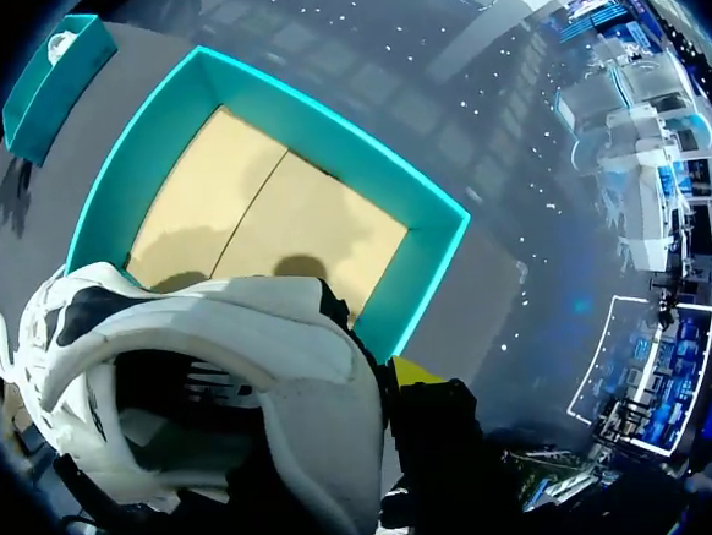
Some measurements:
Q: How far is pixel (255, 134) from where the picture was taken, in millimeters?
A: Close to 316 millimeters.
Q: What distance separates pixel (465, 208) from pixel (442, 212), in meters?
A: About 0.182 meters apart.
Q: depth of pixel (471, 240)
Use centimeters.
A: About 42.2 centimeters.
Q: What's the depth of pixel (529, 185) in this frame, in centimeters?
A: Pixel (529, 185) sits about 46.1 centimeters away.
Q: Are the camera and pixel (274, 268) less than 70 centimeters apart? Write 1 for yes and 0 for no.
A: 1
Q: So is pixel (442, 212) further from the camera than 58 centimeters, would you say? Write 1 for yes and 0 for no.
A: 0
